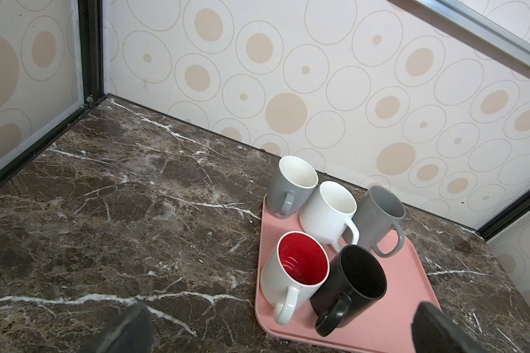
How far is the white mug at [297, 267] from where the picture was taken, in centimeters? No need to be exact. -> Roughly 43 cm from the viewpoint.
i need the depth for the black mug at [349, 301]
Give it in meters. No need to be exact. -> Around 0.36 m.
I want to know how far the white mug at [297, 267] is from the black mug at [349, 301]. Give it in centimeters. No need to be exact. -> My estimate is 10 cm.
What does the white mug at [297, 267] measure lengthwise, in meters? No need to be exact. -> I'd guess 0.11 m.
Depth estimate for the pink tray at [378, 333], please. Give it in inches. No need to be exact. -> The camera is 17 in from the pink tray at [378, 333].
